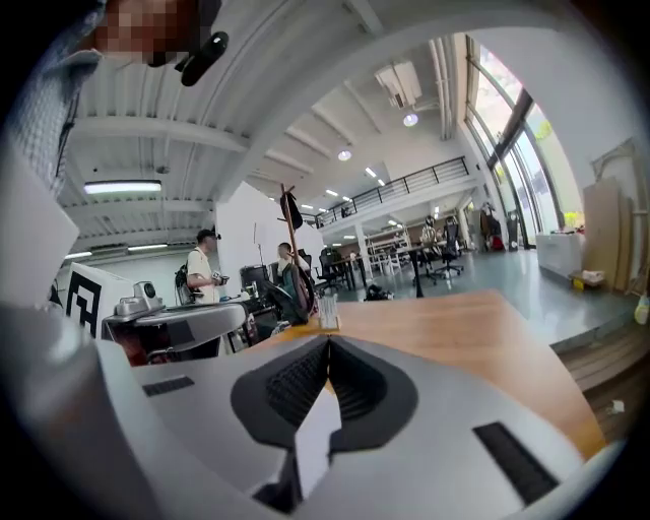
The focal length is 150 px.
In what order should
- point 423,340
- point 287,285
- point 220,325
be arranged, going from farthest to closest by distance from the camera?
point 287,285 > point 423,340 > point 220,325

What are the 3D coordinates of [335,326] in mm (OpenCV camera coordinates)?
(28, 296, 656)

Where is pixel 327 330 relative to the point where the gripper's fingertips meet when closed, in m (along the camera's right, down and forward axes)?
(-0.002, 0.262, 0.548)

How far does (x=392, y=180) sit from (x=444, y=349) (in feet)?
19.745

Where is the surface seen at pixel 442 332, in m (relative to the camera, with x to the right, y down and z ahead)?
(0.360, 0.230, 0.398)

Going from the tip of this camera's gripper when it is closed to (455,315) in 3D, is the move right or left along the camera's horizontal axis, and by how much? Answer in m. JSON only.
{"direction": "right", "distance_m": 0.479}

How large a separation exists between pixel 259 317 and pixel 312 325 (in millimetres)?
2249

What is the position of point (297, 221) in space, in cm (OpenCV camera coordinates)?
(-25.5, -30.6, 117.2)

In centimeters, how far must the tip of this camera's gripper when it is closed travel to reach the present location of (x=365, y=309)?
77.1

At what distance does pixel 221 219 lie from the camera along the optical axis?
8.785 ft

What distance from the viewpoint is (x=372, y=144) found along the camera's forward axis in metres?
4.778

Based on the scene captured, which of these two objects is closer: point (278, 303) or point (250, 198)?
point (278, 303)

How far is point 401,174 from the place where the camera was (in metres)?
4.849

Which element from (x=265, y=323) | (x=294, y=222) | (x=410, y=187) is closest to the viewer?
(x=294, y=222)

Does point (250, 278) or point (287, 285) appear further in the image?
point (250, 278)

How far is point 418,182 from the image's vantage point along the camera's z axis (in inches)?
182.19

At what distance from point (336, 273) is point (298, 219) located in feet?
9.832

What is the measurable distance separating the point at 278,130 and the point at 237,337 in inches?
119.64

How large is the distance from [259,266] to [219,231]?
1076 mm

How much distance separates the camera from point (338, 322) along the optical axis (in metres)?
0.658

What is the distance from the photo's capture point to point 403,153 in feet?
14.756

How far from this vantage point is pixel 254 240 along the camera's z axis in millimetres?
2682

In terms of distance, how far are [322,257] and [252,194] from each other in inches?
97.43

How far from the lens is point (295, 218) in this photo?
115.9cm

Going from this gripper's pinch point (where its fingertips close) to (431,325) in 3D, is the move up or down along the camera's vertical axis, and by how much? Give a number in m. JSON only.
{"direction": "down", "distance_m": 0.177}

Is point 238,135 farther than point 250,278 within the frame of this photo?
No

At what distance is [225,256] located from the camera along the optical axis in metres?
2.666
